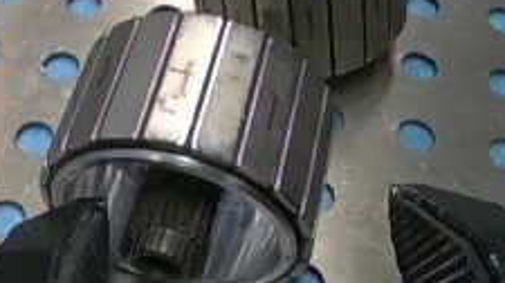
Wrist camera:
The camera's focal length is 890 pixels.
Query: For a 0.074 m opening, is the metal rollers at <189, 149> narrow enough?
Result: Yes.
